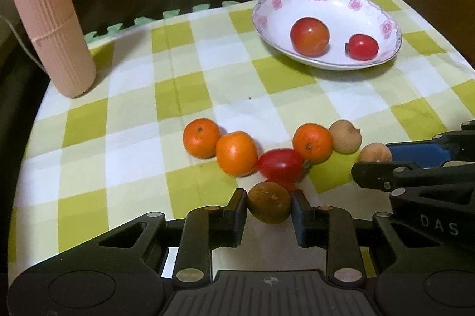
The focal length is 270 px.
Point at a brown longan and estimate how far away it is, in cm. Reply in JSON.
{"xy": [270, 203], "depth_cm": 14.4}
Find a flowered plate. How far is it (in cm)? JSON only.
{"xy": [343, 9], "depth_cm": 34.7}
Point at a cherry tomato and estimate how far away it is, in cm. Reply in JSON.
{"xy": [363, 46], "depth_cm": 27.4}
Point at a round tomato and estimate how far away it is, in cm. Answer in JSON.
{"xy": [310, 36], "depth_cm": 26.8}
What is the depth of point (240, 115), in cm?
25.1
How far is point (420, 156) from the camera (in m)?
0.17
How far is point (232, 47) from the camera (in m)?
0.31
